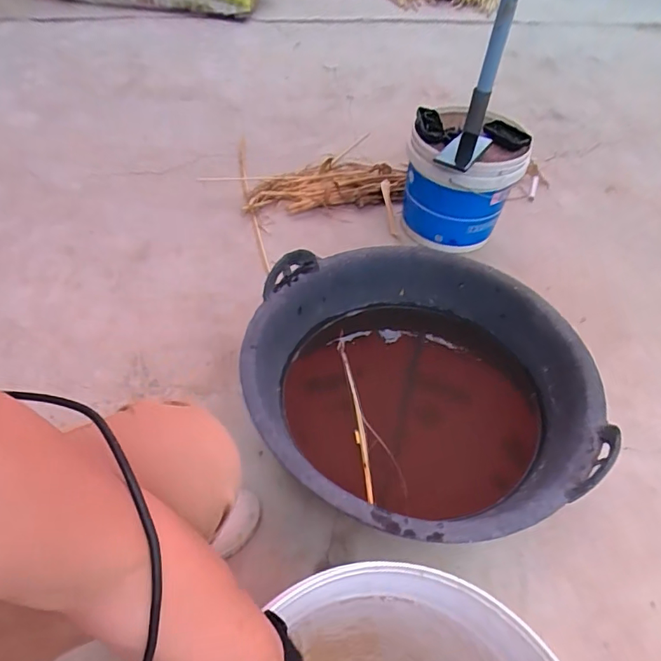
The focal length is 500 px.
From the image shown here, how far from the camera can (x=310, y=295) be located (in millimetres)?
865

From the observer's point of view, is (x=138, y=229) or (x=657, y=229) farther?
(x=657, y=229)

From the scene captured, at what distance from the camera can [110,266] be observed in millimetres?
1067

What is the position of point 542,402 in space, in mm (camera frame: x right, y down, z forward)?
(348, 118, 820)

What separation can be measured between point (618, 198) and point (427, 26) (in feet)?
3.623

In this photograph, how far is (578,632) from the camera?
0.669 metres

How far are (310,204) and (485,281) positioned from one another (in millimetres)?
517

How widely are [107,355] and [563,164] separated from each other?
133.7cm

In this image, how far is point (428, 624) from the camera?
446mm

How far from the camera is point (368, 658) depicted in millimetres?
431

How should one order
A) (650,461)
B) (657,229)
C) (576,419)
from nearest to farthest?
(576,419), (650,461), (657,229)

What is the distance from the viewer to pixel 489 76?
993 mm

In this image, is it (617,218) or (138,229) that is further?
(617,218)

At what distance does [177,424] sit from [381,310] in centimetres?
66.4

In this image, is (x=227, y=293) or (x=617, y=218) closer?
(x=227, y=293)

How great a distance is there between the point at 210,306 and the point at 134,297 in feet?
0.542

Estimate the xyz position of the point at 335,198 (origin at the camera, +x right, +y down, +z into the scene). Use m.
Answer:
(0.014, -0.330, 1.252)

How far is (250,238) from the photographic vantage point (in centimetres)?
118.6

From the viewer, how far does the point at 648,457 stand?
0.851 m

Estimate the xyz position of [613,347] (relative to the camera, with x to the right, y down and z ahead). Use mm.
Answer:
(573, 35, 1014)

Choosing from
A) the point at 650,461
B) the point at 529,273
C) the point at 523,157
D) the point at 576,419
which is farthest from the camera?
the point at 529,273

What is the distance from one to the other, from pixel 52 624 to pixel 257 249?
911 mm

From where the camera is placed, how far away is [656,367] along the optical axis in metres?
0.997
